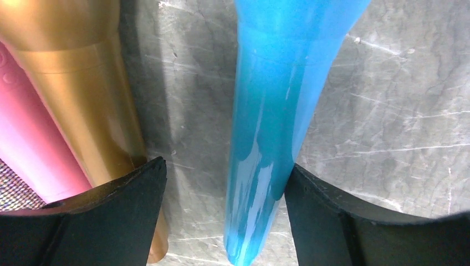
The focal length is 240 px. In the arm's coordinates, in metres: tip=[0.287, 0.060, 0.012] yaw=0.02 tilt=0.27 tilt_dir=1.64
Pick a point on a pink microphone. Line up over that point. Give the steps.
Pink microphone: at (36, 155)
Spot straight below the gripper: (225, 157)
Gap right in the picture ≈ -0.093 m
Gap up in the picture ≈ 0.024 m
Picture right, in the arm's axes = (cos(yaw), sin(yaw)) = (cos(0.02), sin(0.02)) = (1.000, 0.020)
Picture up, in the arm's axes = (-sin(yaw), cos(yaw)) = (-0.020, 1.000)
Move = gap right × picture right + gap up × picture up = -0.093 × (1.000, 0.020) + 0.024 × (-0.020, 1.000) = (-0.093, 0.022) m
Goal = tip + move = (0.287, 0.060) + (-0.093, 0.022) = (0.194, 0.082) m
Distance to move = √((-0.093)² + 0.022²) = 0.096 m
Lined up to begin with (within 0.02 m)? 0.096 ≥ 0.02, so no
